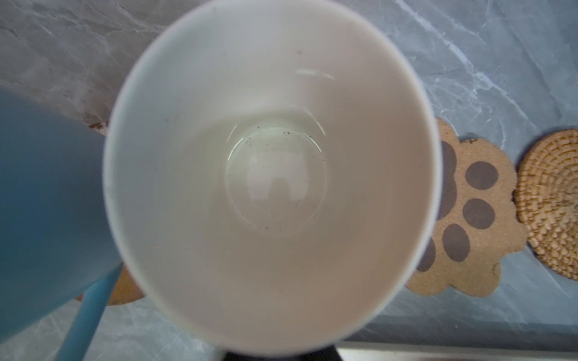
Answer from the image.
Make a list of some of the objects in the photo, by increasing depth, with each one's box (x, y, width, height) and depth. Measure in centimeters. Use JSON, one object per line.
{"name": "brown cork coaster", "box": [76, 265, 69, 40], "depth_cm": 13.0}
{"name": "brown cork coaster", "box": [407, 118, 120, 179], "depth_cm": 14.6}

